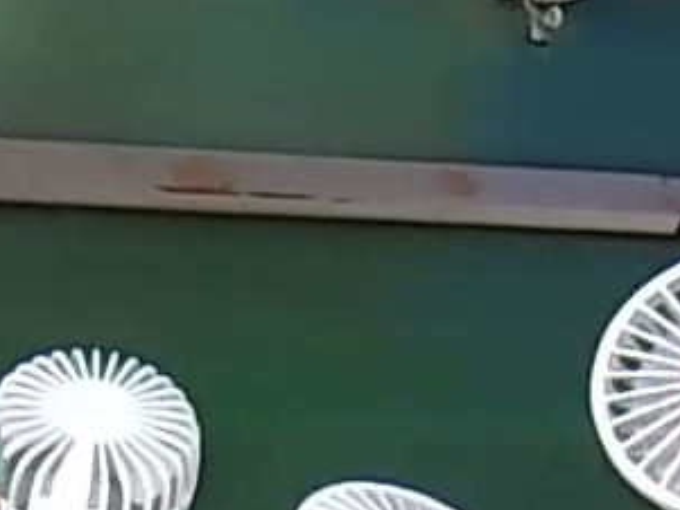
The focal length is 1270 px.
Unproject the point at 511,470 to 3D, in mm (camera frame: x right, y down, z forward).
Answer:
(95, 122, 733)

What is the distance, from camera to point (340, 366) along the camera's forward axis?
71.6cm

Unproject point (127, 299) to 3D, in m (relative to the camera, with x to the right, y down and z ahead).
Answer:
(-0.114, 0.023, 0.672)

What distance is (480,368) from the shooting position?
0.735 m

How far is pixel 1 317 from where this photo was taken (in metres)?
0.656

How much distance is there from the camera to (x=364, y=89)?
107.2 centimetres

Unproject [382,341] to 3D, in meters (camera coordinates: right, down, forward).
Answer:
(0.022, 0.049, 0.723)

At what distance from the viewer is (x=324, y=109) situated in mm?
1070

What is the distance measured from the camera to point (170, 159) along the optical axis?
2.165 ft

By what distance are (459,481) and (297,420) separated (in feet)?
0.328

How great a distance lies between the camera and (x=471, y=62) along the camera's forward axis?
106.5 centimetres

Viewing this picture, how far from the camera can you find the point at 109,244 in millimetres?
672

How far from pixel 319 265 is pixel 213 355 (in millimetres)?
78

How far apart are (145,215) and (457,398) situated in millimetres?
205

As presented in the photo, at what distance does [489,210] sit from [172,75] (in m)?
0.396

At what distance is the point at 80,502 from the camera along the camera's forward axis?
1.514 ft
